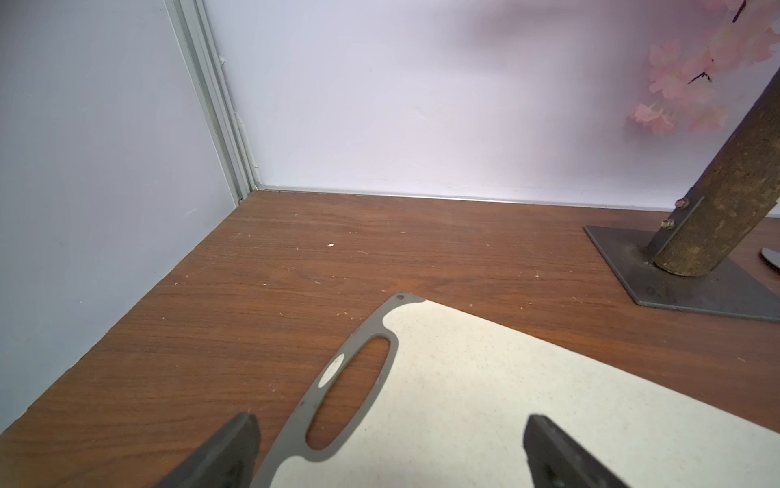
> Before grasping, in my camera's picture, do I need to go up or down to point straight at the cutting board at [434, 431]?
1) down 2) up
1
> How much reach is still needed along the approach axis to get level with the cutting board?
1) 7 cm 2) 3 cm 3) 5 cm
3
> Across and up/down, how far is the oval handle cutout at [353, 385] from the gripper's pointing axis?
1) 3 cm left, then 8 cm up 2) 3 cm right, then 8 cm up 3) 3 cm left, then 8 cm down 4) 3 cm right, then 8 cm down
3
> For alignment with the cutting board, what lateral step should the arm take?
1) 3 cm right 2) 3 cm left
1
